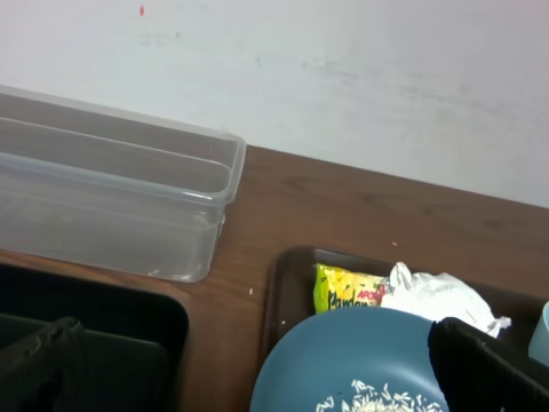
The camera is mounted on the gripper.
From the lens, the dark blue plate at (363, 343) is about 283 millimetres away.
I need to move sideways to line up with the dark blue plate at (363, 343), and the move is 82 millimetres to the right.
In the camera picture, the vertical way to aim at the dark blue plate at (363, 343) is down.
